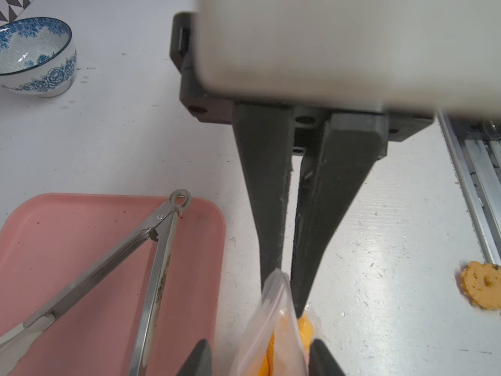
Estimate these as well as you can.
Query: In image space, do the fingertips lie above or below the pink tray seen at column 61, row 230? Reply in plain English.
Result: The fingertips appear below the pink tray seen at column 61, row 230 in the picture.
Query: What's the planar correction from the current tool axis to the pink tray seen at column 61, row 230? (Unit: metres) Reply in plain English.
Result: The alignment correction needed for the pink tray seen at column 61, row 230 in the gripper's own frame is 0.192 metres left and 0.053 metres down.
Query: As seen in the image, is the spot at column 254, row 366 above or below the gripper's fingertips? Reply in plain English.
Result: The spot at column 254, row 366 appears below the gripper's fingertips in the image.
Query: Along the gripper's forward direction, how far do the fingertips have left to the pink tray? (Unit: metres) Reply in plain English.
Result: In the pointing direction, the distance still to close between the jaws and the pink tray is 0.156 metres.
